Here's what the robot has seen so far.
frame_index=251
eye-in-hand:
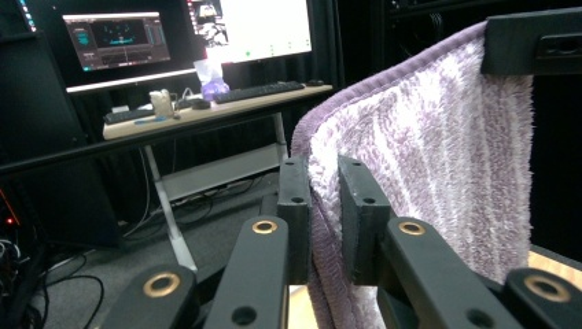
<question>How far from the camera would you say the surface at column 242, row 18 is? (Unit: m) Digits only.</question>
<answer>1.52</answer>
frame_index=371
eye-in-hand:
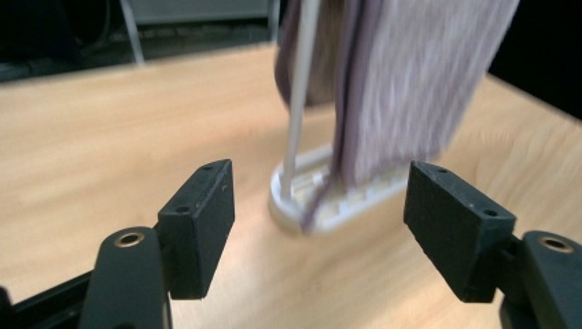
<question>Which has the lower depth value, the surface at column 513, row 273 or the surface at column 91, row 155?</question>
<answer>surface at column 513, row 273</answer>
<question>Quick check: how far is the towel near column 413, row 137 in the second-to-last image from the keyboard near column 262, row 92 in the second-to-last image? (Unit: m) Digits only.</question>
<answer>1.37</answer>
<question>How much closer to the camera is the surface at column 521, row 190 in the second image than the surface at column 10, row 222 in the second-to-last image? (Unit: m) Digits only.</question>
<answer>1.22</answer>
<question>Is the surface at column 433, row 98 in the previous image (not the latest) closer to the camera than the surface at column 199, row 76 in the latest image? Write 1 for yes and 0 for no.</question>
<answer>1</answer>
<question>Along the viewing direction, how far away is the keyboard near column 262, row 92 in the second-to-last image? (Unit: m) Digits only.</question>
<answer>1.43</answer>
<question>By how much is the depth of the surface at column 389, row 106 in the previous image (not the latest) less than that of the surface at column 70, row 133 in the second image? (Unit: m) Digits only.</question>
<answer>0.17</answer>
